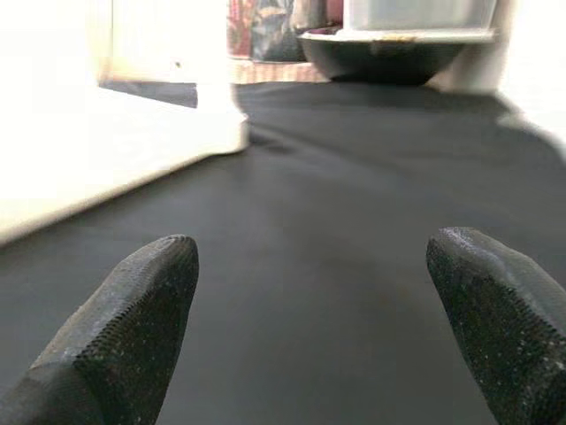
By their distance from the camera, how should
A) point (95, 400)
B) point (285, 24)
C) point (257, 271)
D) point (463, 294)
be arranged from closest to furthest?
point (95, 400) < point (463, 294) < point (257, 271) < point (285, 24)

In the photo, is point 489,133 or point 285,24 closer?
point 489,133

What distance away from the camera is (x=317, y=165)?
0.388m

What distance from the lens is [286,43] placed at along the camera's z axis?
1069 millimetres

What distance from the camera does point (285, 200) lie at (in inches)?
12.80

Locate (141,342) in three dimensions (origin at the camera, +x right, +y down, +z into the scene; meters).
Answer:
(-0.027, 0.025, 0.067)

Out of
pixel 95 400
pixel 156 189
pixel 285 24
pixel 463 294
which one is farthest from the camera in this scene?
pixel 285 24

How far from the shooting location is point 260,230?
28.6 centimetres

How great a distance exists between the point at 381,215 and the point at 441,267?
20.4 centimetres

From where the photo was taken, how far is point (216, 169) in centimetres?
39.1

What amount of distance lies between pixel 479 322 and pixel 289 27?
3.663 ft

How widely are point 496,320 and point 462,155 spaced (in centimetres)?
36.6

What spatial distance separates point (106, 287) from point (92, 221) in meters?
0.270

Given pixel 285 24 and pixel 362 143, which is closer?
pixel 362 143

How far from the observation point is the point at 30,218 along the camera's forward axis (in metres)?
0.311

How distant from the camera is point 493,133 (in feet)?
1.467

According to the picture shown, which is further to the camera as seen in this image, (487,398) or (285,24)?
(285,24)

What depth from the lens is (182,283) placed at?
86mm

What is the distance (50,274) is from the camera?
250 millimetres

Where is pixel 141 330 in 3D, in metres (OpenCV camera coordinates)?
(-0.027, 0.023, 0.067)

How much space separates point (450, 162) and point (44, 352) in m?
0.392

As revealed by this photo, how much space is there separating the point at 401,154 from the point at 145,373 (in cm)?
38.1

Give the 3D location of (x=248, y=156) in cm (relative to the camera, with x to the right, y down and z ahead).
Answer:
(-4.0, -6.1, 41.8)
